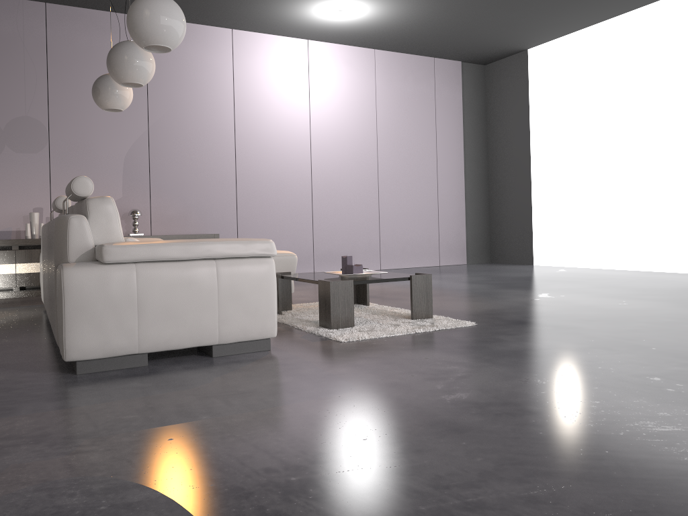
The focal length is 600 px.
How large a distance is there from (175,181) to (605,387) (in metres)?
5.61

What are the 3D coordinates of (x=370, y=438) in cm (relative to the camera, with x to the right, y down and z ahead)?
(7, 57, 162)

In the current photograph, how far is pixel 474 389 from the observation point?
2071mm

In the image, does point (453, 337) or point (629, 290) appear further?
point (629, 290)

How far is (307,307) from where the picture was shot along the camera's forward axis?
429 centimetres

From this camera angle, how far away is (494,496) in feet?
4.11

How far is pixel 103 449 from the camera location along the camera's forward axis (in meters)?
1.59

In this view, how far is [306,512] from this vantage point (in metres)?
1.20

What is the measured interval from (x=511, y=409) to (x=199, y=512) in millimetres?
1022

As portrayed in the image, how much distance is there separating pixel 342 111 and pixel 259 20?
63.6 inches

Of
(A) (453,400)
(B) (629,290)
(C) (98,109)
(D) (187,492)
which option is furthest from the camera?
(C) (98,109)

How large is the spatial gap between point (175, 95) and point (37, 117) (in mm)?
1452

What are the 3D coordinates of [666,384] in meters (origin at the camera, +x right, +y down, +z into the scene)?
(1.12, 0.54, 2.07)

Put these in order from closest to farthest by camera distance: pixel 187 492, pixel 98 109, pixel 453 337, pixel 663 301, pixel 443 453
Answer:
pixel 187 492
pixel 443 453
pixel 453 337
pixel 663 301
pixel 98 109

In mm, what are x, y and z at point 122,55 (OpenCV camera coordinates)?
(-1412, -1105, 3797)

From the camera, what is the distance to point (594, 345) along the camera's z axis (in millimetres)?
2753

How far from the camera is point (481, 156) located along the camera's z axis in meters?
8.98

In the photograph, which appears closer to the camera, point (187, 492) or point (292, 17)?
point (187, 492)

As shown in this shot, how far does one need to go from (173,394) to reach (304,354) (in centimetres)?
75

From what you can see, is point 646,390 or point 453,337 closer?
point 646,390

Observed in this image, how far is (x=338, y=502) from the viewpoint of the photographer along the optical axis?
1240 mm

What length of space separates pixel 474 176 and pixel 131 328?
7.10 metres

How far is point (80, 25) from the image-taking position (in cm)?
633
